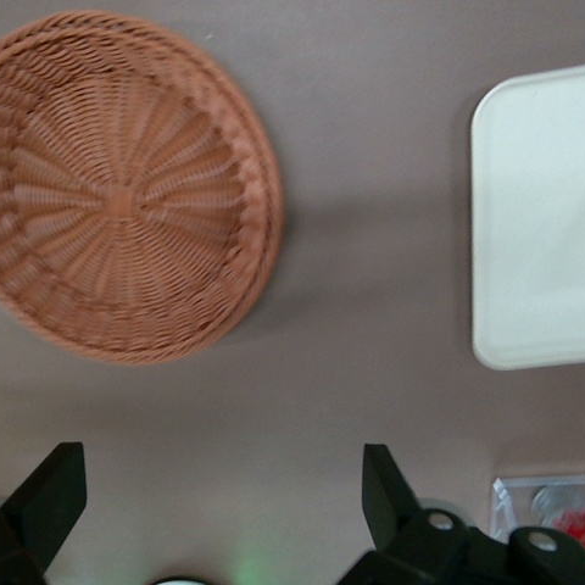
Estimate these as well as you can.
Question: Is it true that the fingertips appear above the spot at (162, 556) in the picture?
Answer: yes

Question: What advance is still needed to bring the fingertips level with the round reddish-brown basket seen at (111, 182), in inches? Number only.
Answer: 11.3

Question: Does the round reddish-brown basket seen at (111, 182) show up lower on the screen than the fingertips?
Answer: no

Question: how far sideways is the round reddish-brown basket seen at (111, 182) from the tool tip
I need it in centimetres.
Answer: 12.3 to the left

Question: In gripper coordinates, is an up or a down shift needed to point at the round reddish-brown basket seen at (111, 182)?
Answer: up

